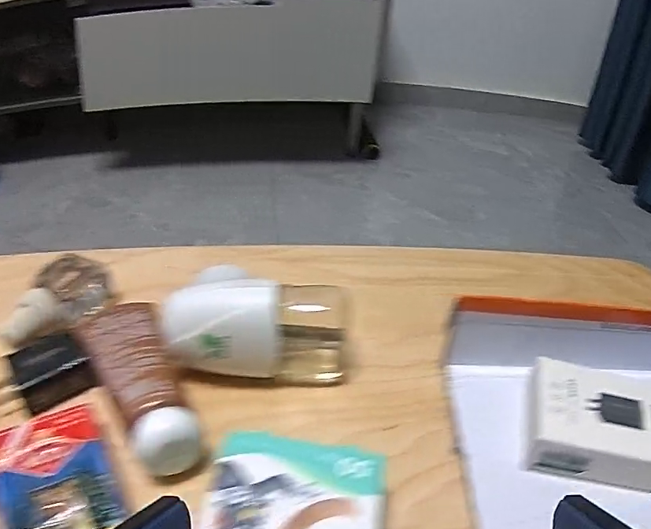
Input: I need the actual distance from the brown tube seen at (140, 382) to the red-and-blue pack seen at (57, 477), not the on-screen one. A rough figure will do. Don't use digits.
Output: two inches
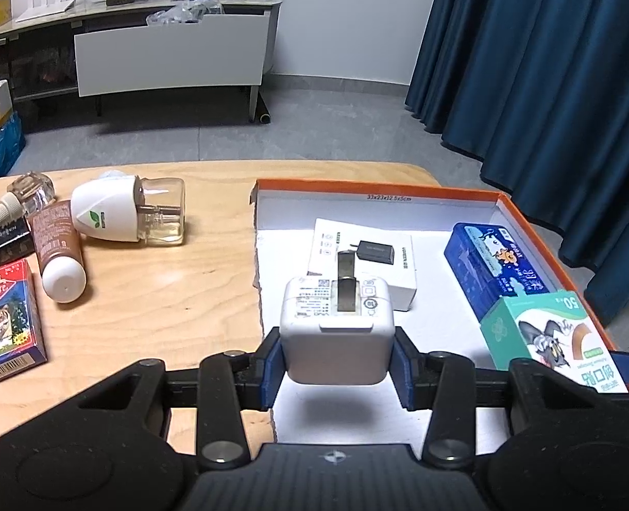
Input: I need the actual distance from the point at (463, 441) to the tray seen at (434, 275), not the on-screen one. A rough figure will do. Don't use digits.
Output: ten inches
